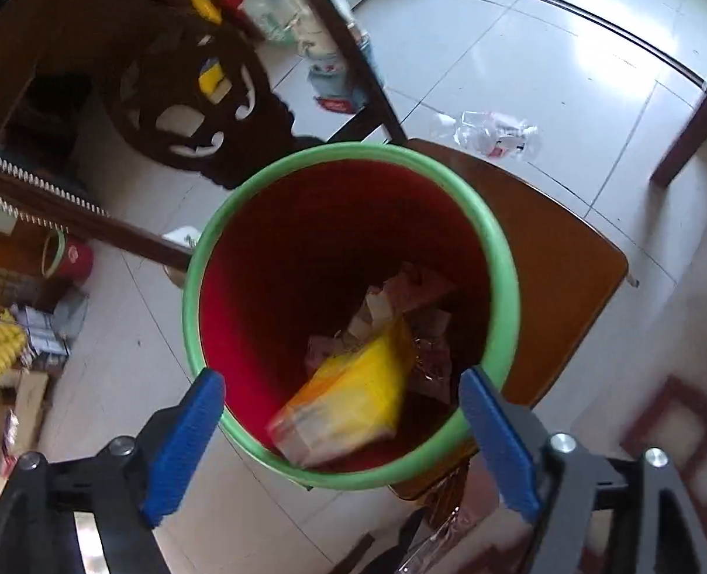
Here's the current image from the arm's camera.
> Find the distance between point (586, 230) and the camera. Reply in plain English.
About 0.390 m.
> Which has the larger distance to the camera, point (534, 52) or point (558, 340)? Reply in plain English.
Probably point (534, 52).
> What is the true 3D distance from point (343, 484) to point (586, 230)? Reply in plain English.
Roughly 0.410 m in a straight line.
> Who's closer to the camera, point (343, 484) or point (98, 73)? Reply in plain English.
Point (343, 484) sits closer.
